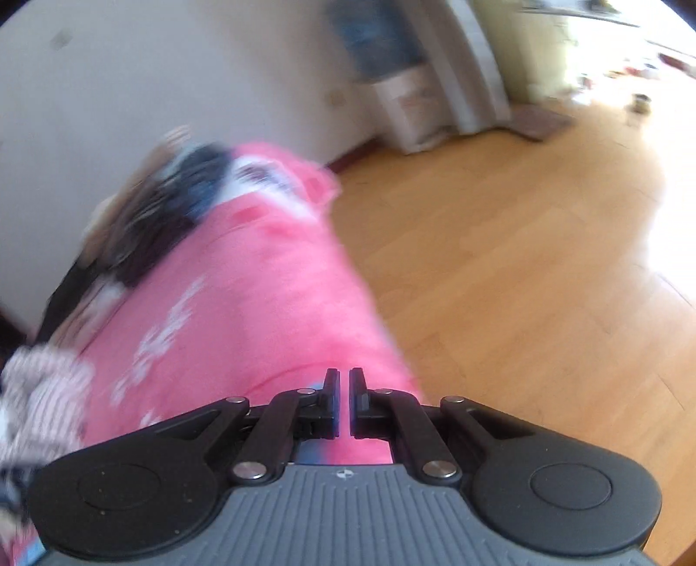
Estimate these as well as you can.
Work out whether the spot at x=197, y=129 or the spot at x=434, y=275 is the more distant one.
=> The spot at x=197, y=129.
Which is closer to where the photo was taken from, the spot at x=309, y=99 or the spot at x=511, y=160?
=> The spot at x=511, y=160.
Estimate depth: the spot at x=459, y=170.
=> 1038 mm.
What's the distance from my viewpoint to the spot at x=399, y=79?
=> 1007 mm.
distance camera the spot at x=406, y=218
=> 1016 mm.
